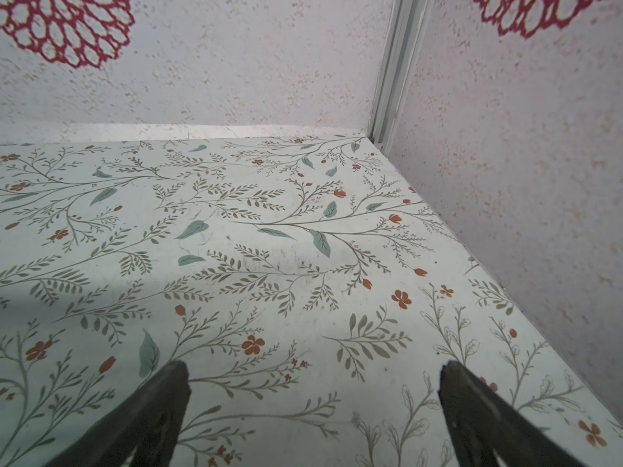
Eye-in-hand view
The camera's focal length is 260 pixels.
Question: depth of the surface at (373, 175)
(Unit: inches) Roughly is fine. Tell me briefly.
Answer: Depth: 15 inches.

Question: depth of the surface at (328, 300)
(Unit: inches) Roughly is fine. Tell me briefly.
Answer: Depth: 9 inches.

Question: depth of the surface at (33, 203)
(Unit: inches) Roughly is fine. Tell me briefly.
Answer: Depth: 11 inches.

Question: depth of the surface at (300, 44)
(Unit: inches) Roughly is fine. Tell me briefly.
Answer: Depth: 16 inches.

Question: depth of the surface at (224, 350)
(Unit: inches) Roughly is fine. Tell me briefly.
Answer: Depth: 7 inches.

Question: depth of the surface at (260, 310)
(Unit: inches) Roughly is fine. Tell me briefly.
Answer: Depth: 8 inches.

